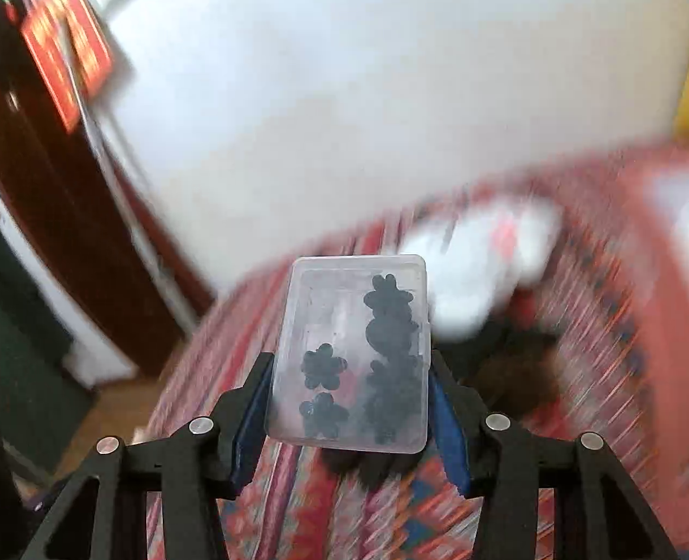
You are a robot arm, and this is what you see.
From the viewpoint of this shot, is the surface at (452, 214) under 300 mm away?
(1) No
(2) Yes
1
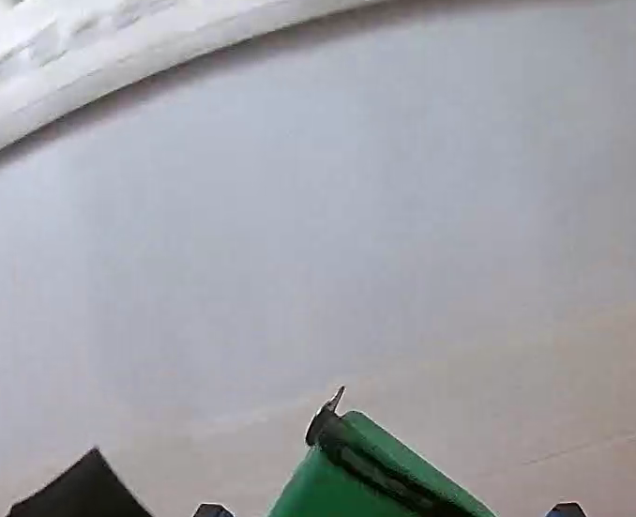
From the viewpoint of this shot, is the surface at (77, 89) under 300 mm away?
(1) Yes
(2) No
2
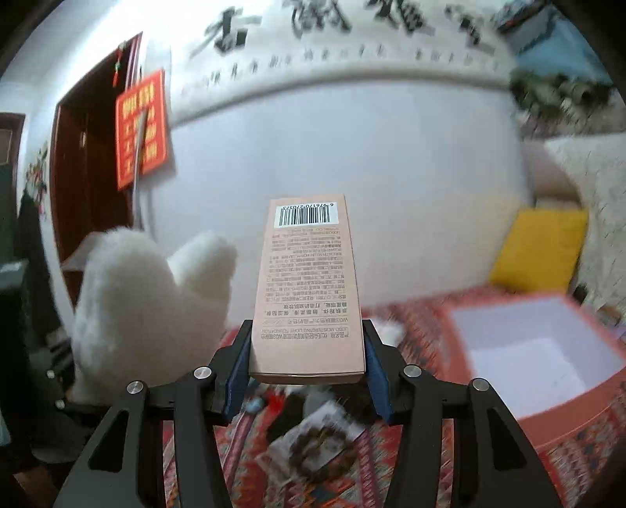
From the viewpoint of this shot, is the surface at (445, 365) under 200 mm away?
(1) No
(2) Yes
1
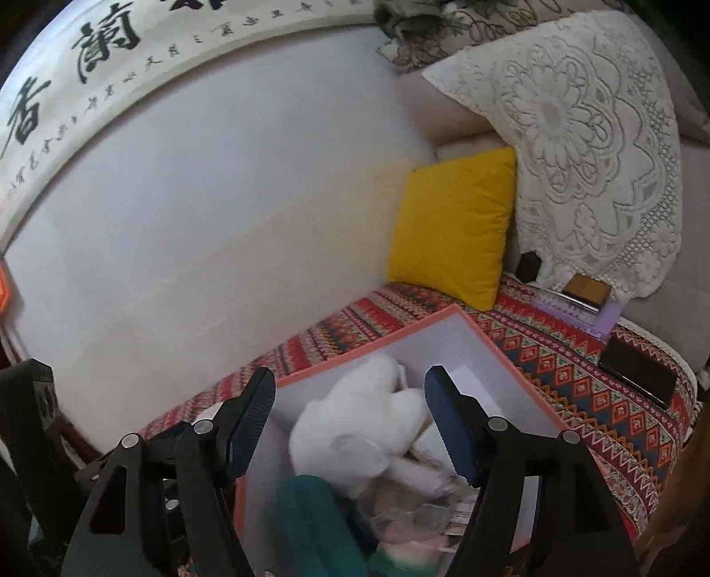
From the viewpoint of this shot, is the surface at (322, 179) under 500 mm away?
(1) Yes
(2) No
2
